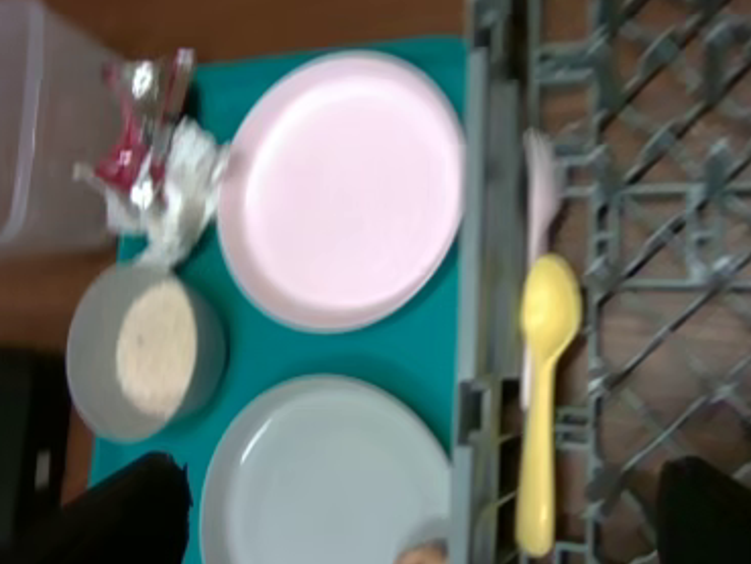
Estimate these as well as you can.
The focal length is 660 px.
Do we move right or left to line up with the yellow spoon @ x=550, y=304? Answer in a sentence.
I'm going with right.
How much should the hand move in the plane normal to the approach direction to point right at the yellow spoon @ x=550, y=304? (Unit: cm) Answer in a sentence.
Move 6.6 centimeters to the right and 9.6 centimeters down.
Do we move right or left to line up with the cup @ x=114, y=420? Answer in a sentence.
I'm going with left.
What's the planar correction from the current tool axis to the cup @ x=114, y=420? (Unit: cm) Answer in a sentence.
The sideways and vertical offset from the gripper's axis to the cup @ x=114, y=420 is 21.6 centimeters to the left and 23.1 centimeters down.
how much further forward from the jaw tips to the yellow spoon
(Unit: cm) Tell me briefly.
22.5 centimeters in the pointing direction.
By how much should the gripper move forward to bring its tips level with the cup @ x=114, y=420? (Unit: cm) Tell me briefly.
Something like 29.6 centimeters.
